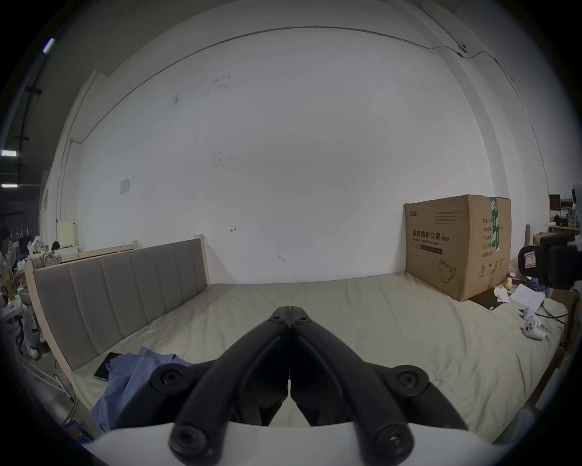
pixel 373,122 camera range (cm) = 104.6
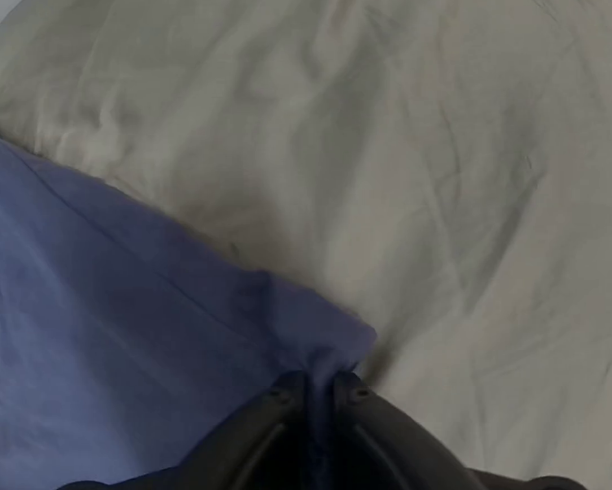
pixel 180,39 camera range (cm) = 17.4
